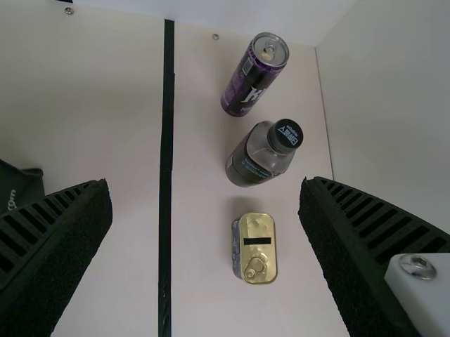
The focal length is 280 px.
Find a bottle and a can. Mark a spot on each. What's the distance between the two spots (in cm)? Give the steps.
Bottle: at (263, 156), depth ~ 34.8 cm
Can: at (264, 59), depth ~ 36.4 cm
Difference across the image ~ 12.9 cm
Depth difference = 36.4 - 34.8 = 1.6 cm
Straight-line distance = sqrt(difference across the image**2 + depth difference**2) = sqrt(12.9**2 + 1.6**2) = 13.0 cm
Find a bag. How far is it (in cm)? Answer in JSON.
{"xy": [21, 185], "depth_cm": 31.4}
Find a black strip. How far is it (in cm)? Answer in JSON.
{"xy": [166, 156], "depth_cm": 44.4}
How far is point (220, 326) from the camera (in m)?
0.399
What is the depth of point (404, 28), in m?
0.394
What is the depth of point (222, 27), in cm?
53.8
